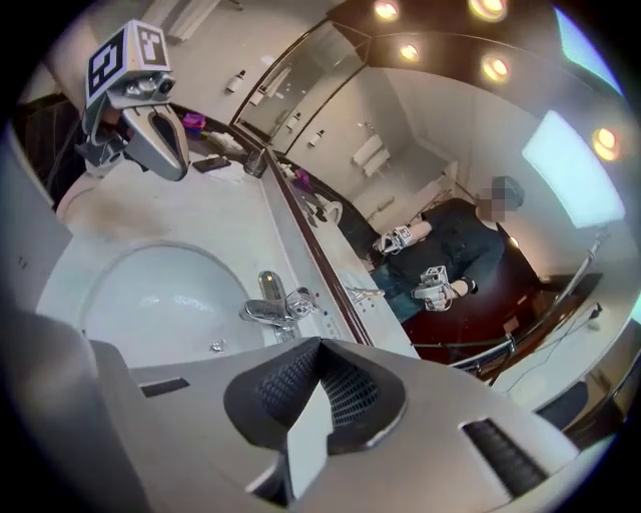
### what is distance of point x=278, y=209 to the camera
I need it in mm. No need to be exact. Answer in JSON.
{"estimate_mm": 566}

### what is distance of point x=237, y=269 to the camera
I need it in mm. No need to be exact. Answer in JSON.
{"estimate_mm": 344}

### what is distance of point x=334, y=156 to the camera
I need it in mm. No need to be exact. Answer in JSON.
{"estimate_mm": 1327}

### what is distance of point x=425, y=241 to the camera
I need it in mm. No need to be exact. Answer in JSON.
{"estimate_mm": 786}

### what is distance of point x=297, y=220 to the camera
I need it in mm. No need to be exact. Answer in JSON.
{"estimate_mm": 474}

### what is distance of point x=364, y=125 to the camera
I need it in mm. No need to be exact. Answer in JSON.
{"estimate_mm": 1136}

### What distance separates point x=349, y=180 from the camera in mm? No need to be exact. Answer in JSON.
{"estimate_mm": 1635}

